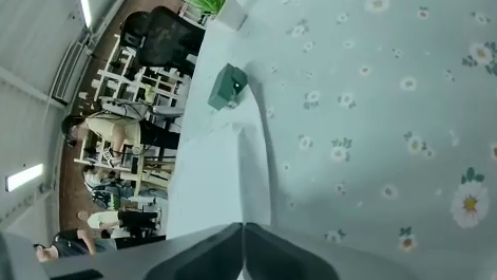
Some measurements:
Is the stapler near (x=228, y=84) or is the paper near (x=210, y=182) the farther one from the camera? The paper is farther.
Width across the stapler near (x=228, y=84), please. It's about 3.1 centimetres across.
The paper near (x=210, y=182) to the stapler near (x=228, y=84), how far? Approximately 12.2 centimetres.
